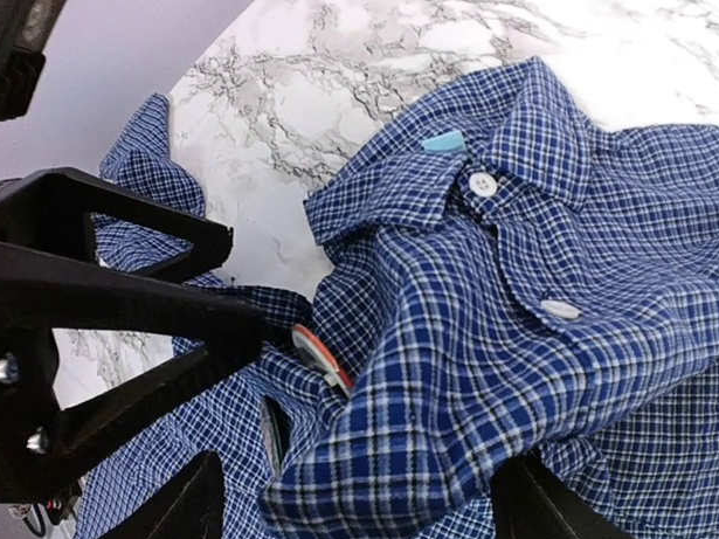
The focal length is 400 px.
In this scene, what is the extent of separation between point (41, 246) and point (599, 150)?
0.854 feet

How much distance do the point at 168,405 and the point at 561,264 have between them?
14.1 cm

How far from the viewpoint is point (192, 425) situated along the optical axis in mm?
208

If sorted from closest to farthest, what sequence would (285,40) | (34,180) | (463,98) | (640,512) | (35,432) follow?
(35,432), (34,180), (640,512), (463,98), (285,40)

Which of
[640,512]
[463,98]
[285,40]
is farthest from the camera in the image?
[285,40]

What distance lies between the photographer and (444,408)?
0.082m

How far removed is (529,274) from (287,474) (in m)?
0.106

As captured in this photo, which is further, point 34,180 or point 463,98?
point 463,98

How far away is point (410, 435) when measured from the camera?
7.0 cm

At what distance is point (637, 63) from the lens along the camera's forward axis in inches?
7.77

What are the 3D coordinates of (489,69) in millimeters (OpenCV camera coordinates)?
(79, -121, 217)

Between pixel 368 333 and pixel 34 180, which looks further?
pixel 368 333

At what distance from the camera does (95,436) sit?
0.253ft

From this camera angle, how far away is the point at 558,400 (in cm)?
7.5

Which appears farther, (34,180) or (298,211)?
(298,211)

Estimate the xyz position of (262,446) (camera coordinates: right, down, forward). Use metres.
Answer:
(-0.049, 0.089, 0.187)

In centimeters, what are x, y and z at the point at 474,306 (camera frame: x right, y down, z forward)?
(3.2, 1.0, 10.8)

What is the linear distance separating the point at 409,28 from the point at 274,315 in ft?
0.780

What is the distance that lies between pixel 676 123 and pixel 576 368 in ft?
0.662

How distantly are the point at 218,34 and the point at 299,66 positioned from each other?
0.161 metres

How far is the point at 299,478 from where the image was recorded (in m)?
0.070

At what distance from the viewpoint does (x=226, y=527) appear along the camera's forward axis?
19.8 cm

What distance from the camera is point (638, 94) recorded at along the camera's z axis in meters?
0.193
